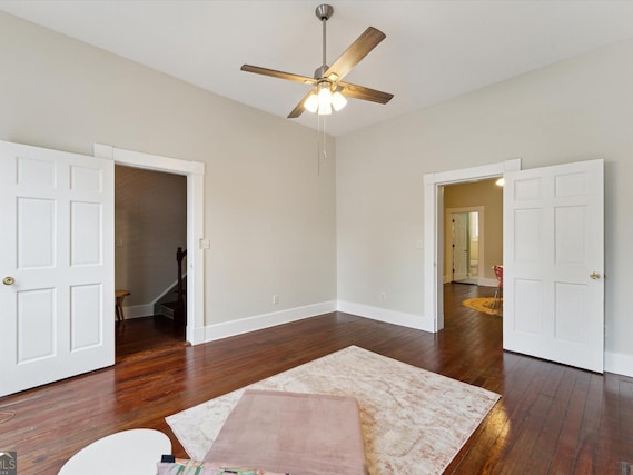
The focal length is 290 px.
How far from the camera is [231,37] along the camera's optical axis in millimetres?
2782

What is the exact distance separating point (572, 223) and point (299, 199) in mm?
3492

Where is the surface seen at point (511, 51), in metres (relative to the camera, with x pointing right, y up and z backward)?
(2.00, 1.92, -3.14)

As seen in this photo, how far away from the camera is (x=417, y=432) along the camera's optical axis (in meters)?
2.05

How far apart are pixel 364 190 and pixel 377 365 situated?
9.75ft

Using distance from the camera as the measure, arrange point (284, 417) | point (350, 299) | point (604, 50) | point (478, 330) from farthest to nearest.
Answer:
point (350, 299) → point (478, 330) → point (604, 50) → point (284, 417)

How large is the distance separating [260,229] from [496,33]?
349 cm

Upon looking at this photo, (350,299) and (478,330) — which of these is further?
(350,299)

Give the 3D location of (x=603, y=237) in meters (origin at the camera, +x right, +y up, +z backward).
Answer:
(2.84, 0.00, -3.07)

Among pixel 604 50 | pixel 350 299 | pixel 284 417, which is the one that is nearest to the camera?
pixel 284 417

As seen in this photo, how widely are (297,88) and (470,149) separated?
95.3 inches

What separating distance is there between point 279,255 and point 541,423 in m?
3.49

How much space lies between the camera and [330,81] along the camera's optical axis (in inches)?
94.7

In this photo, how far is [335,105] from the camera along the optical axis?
2530 millimetres

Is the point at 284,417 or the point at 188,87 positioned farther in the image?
the point at 188,87

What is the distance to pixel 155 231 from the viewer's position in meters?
5.26

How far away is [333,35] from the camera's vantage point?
9.05 feet

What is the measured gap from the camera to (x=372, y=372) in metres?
2.97

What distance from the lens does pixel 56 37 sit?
2.70 metres

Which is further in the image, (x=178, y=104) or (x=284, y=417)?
(x=178, y=104)

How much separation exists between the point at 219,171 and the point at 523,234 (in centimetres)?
386

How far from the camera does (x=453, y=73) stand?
11.6 feet

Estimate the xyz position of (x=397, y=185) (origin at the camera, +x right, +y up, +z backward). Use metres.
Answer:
(1.27, 0.83, -4.72)
